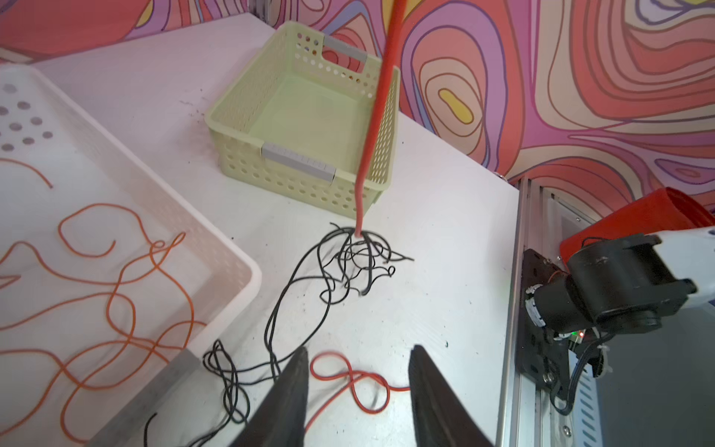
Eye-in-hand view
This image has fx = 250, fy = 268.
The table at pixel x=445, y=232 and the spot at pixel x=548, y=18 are 361 mm apart.
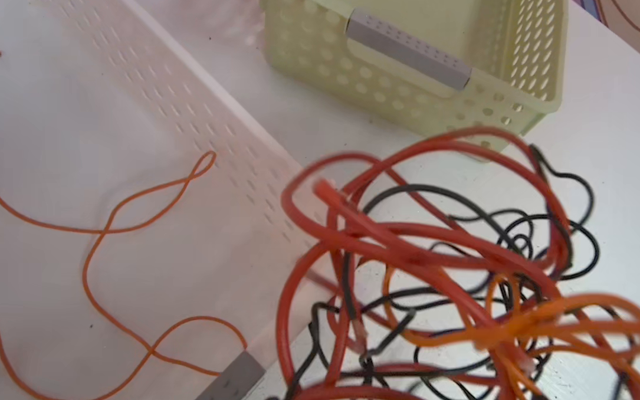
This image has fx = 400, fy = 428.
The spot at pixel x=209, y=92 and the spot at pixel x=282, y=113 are 104 mm apart.
